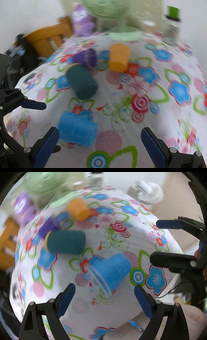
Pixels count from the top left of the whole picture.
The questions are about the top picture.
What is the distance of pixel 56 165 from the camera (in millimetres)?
172

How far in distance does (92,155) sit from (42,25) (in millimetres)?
967

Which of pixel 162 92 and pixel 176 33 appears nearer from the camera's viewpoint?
pixel 162 92

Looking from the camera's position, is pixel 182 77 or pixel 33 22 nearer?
pixel 182 77

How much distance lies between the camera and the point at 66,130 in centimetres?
16.9

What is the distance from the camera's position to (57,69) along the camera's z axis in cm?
40.7

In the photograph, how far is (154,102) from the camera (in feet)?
0.77

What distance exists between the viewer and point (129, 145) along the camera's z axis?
7.28 inches

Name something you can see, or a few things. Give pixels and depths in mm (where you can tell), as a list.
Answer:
- green desk fan (107, 6)
- wooden chair (45, 38): 736 mm
- purple pouch (82, 20): 493 mm
- clear bottle (172, 28)

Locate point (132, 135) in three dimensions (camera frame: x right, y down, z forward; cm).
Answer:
(6.4, 10.9, 19.8)

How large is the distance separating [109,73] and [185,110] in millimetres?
250

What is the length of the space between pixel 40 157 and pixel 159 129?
22.8cm

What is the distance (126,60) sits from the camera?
296mm

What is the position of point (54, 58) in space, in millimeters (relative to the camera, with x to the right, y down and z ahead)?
(-246, -137, 481)

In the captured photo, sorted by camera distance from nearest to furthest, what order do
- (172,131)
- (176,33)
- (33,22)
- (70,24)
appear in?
(172,131), (176,33), (70,24), (33,22)

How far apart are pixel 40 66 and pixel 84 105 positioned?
668 mm

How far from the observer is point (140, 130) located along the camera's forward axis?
0.659 ft

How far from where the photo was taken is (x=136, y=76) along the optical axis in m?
0.30
